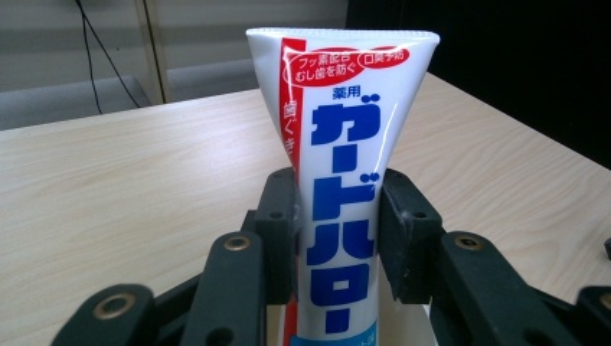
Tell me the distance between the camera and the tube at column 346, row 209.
About 9.0 cm
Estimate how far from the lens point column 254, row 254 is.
About 6.7 cm
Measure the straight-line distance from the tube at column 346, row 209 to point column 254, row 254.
About 3.3 cm
